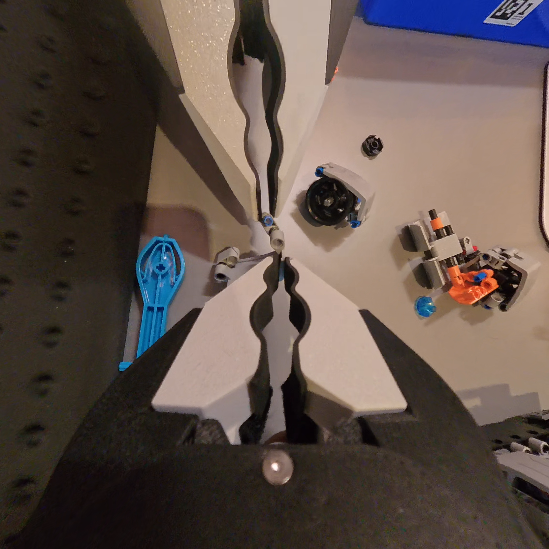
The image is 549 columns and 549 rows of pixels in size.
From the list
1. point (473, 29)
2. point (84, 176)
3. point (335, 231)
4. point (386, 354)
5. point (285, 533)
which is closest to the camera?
point (285, 533)

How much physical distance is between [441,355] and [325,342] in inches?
6.83

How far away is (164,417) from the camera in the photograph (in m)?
0.061

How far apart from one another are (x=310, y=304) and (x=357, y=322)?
0.018m

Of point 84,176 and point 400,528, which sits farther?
point 84,176

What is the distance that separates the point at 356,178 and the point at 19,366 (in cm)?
20.6

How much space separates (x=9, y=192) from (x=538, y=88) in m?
0.461

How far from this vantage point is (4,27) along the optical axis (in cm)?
14.5

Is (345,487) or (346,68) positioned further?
(346,68)

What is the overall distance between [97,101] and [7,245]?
8.8cm

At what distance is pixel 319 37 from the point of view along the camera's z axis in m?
0.108

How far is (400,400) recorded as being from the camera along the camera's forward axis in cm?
6.3

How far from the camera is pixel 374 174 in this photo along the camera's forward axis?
0.213 metres

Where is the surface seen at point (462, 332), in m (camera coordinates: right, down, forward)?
(0.154, 0.048, 0.210)

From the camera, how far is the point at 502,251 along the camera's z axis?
7.89 inches

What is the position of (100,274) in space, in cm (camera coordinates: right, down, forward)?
(-8.9, 0.1, 13.9)

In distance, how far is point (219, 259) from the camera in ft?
0.525

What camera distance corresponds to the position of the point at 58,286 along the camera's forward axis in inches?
5.20

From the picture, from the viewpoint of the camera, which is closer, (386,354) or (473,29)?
(386,354)

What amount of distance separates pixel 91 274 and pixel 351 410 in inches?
5.42

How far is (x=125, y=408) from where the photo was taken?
2.47 inches

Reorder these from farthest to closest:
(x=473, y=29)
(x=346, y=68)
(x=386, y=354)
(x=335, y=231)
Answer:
(x=473, y=29) → (x=346, y=68) → (x=335, y=231) → (x=386, y=354)

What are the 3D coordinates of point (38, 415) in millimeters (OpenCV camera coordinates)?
(-107, 65, 121)
